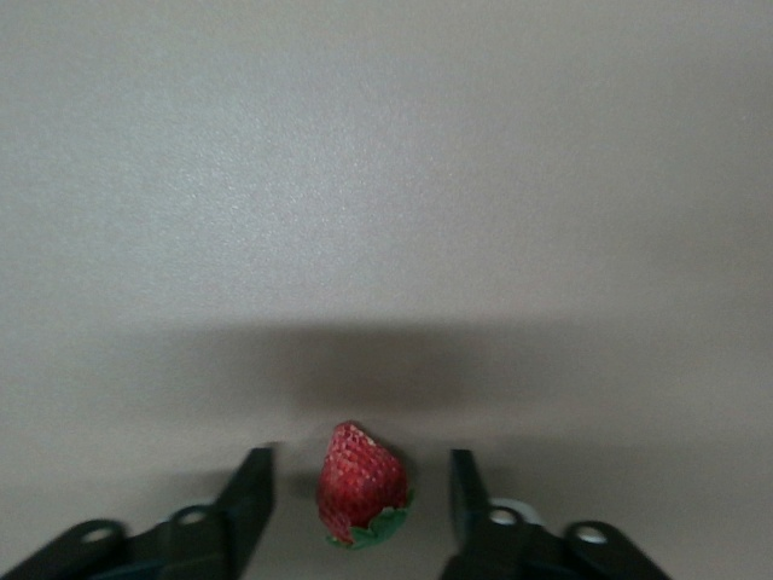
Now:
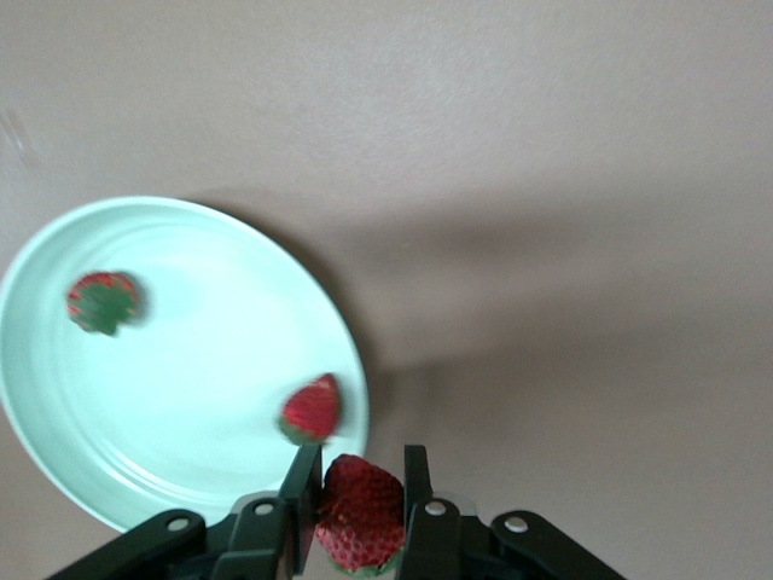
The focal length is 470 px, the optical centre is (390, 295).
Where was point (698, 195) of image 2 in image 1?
[255, 258]
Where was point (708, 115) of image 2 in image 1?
[270, 159]
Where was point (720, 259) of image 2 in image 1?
[281, 349]
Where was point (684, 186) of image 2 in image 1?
[237, 244]
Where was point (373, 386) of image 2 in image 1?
out of view
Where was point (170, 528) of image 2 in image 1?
on the gripper
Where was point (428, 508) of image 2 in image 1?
on the gripper
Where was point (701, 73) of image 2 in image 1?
[262, 107]
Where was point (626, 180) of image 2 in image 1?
[162, 221]
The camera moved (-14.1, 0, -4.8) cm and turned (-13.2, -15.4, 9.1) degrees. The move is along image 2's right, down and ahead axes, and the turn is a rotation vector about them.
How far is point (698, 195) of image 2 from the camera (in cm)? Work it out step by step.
In image 1: (255, 258)
Lens distortion: small
Corrected for the turn = (255, 258) rotated by (13.2, 15.4, -9.1) degrees = (369, 161)
Shift in x = 369 - 698 = -329 px
Pixels from centre = 369 - 390 = -21 px
Depth = (focal length * move right - pixels from centre * move ahead) / shift = (470 * (-14.1) - (-21) * (-4.8)) / (-329) = (-6627 - 100.8) / (-329) = -6727.8 / (-329) = 20.4 cm
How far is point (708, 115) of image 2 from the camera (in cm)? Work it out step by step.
In image 1: (270, 159)
Lens distortion: small
Corrected for the turn = (270, 159) rotated by (13.2, 15.4, -9.1) degrees = (364, 52)
Shift in x = 364 - 708 = -344 px
Pixels from centre = 364 - 390 = -26 px
Depth = (focal length * move right - pixels from centre * move ahead) / shift = (470 * (-14.1) - (-26) * (-4.8)) / (-344) = (-6627 - 124.8) / (-344) = -6751.8 / (-344) = 19.6 cm
